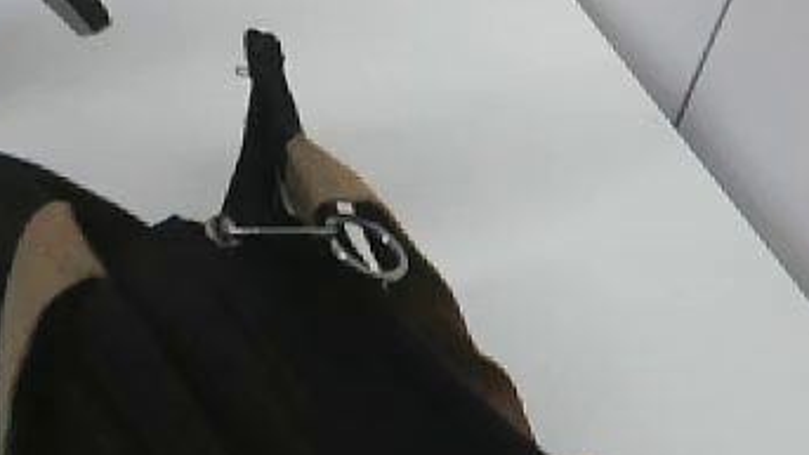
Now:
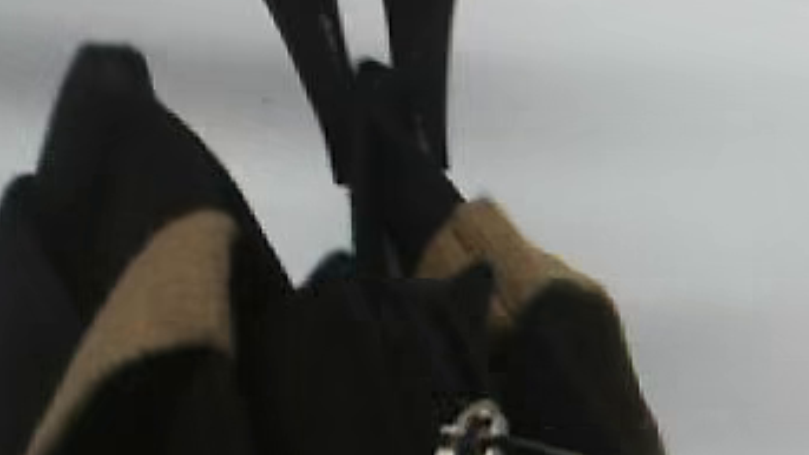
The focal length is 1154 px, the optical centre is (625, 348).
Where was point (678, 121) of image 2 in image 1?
[326, 17]
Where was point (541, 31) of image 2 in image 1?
out of view
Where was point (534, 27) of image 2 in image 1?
out of view
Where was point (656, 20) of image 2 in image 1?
out of view
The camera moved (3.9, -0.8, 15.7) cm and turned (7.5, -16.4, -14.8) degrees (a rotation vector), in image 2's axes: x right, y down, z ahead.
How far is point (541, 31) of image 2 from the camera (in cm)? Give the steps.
In image 1: out of view, so can't triangulate
Estimated depth ≈ 51.7 cm
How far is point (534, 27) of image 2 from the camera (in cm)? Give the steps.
In image 1: out of view, so can't triangulate
Estimated depth ≈ 51.9 cm
